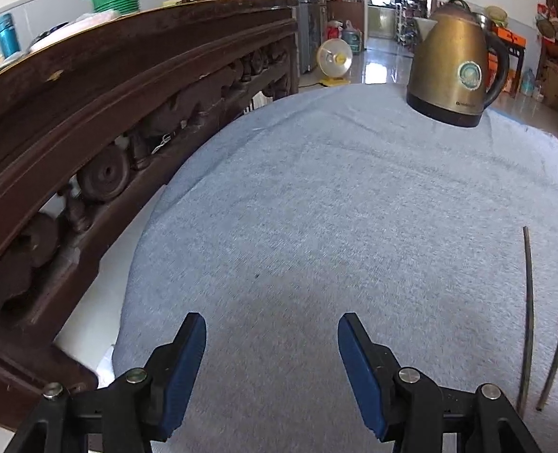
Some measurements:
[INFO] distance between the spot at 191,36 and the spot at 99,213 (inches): 10.2
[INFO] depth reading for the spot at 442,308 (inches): 7.9
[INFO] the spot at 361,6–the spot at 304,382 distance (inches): 185.9
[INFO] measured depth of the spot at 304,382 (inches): 6.8
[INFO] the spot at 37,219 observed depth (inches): 7.3
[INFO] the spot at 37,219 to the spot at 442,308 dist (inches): 13.5
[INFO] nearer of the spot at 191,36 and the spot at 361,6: spot at 191,36
